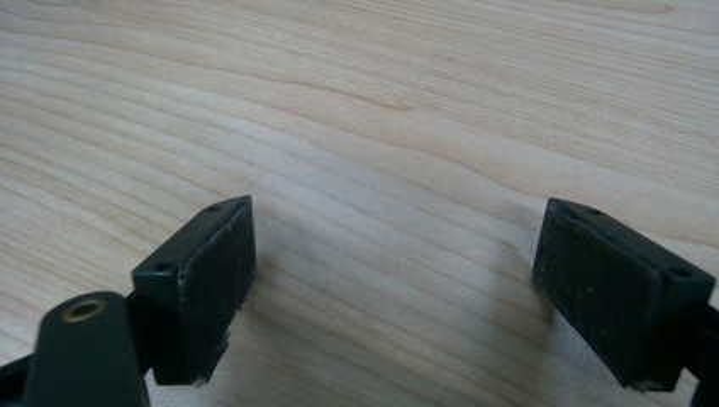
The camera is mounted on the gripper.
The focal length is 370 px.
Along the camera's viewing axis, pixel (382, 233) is 10.9cm out.
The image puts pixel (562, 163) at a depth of 12.0cm.
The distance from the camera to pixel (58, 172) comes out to 11.9cm.
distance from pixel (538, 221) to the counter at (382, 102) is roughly 6.5cm
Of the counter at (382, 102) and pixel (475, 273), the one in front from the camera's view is pixel (475, 273).
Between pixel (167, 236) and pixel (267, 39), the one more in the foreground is pixel (167, 236).
